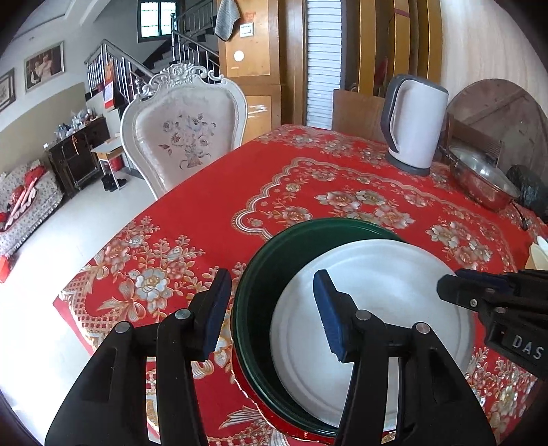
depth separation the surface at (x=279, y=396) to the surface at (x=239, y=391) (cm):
5.7
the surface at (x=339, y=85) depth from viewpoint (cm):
86.5
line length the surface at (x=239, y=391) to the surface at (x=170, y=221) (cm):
26.6
